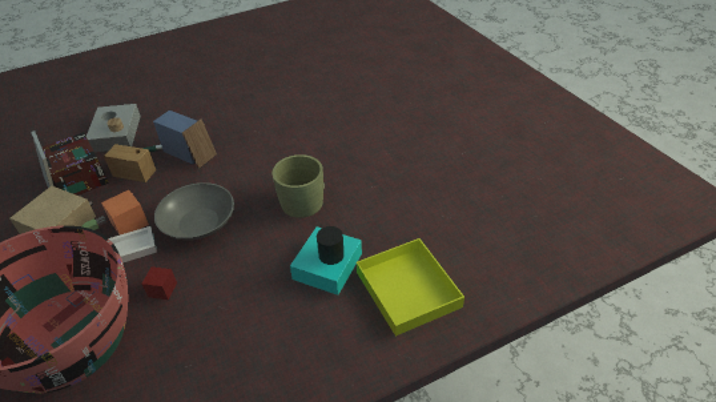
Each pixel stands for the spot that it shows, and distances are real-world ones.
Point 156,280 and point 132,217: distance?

6.1 inches

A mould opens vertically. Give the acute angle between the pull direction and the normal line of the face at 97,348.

75 deg

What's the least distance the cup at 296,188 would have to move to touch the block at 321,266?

2.1 inches

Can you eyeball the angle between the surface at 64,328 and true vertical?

90 deg

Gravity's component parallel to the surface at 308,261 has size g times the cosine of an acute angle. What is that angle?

90 deg

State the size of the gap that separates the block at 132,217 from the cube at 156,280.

4.8 inches

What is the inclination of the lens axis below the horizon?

43 deg

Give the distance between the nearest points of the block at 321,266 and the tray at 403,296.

0.3 inches

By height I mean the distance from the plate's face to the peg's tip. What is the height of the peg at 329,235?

1.7 inches

